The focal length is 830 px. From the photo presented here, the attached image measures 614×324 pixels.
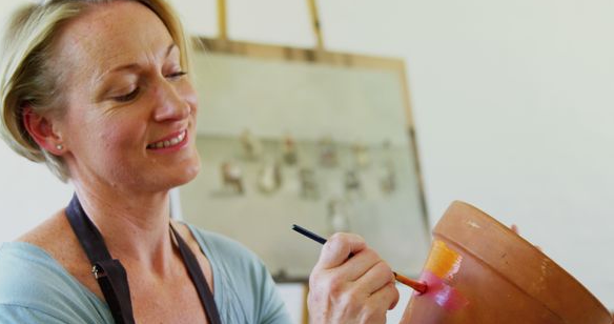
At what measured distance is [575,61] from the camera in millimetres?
3585

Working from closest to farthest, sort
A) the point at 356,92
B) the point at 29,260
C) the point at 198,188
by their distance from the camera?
1. the point at 29,260
2. the point at 198,188
3. the point at 356,92

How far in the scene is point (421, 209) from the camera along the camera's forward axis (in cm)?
286

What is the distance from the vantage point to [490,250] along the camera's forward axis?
1.06 meters

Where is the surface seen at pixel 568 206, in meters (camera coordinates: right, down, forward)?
(1.09, 0.19, 3.48)

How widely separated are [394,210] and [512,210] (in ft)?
2.47

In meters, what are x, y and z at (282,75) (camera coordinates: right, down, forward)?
(-0.08, -0.27, 2.57)

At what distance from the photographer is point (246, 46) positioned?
2500 millimetres

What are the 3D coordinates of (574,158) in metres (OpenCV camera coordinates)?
(1.13, -0.02, 3.53)

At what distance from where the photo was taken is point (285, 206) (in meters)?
2.52

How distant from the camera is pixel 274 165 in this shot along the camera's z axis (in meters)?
2.53

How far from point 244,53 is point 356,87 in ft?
1.49

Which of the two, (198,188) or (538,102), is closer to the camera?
(198,188)

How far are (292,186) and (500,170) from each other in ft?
3.63

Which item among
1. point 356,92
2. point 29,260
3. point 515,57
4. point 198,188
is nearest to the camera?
point 29,260

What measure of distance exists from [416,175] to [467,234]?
1.81 m

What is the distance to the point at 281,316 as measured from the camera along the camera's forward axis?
154 centimetres

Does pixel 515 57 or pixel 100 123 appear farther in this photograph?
pixel 515 57

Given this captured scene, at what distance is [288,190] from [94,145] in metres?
1.30

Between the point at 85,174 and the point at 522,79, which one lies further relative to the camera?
the point at 522,79

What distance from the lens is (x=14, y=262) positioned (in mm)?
1165

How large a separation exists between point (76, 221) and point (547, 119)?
2.59 meters

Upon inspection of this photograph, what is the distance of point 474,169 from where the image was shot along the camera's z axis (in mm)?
3229
